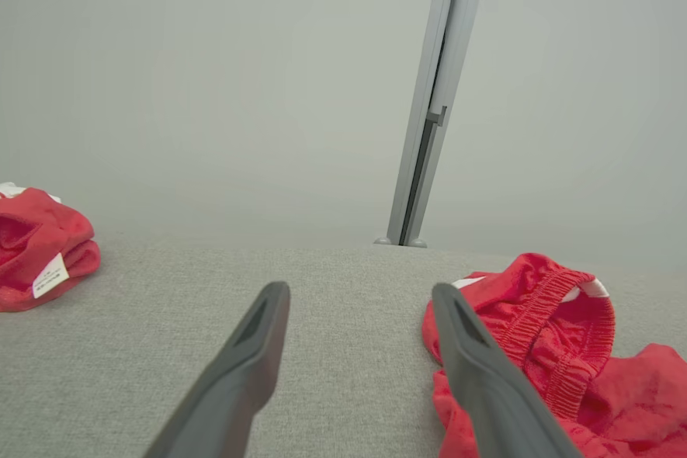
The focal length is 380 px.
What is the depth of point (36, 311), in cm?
26.6
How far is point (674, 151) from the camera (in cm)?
75.8
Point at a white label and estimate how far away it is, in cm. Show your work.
Pixel: (54, 274)
Edge pixels: (33, 295), (64, 265)
Size in the image = √((64 - 33)² + (295 - 265)²) = 43 px
Actual size ≈ 2.9 cm
Depth = focal length × actual size / size in the image = 380 × 2.9 / 43 = 25.6 cm
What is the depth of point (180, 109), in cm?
60.2
